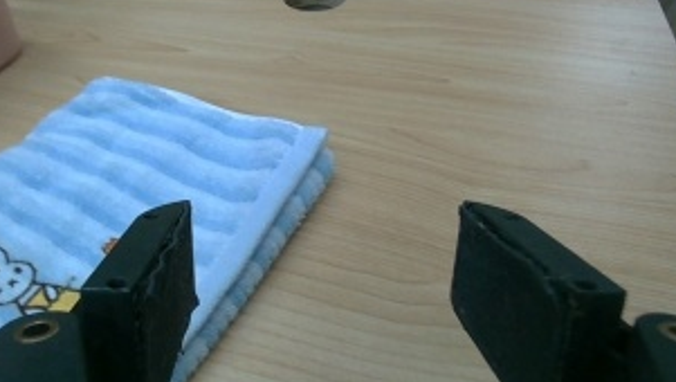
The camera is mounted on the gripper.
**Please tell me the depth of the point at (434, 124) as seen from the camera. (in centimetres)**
I'd say 27.5 centimetres.

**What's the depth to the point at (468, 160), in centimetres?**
The camera is 25.5 centimetres from the point at (468, 160).

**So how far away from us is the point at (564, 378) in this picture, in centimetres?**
Depth: 7.3 centimetres.

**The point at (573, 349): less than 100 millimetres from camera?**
yes

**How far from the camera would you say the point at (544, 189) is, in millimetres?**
It's roughly 241 millimetres from the lens.

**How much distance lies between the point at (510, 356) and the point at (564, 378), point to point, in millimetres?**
I'd say 11 millimetres.

